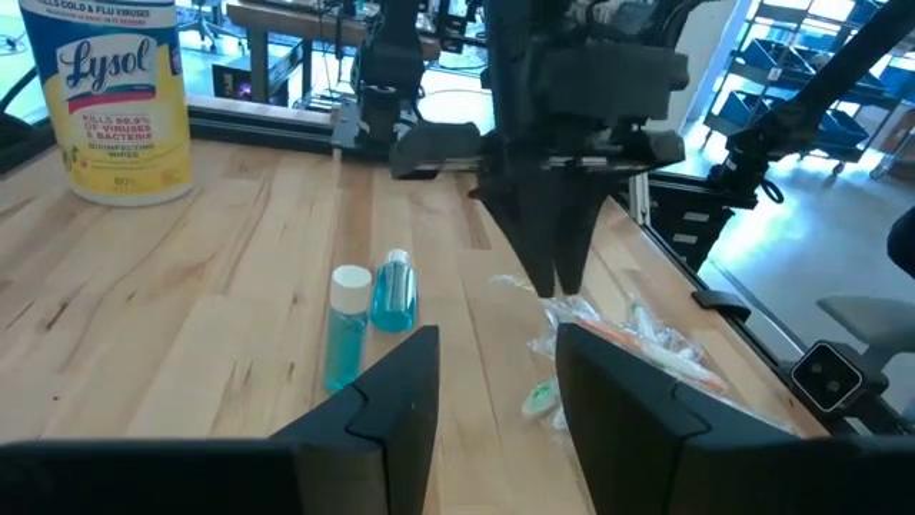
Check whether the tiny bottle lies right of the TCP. No.
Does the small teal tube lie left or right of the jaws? Left.
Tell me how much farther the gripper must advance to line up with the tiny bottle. 26 cm.
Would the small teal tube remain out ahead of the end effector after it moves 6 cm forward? Yes.
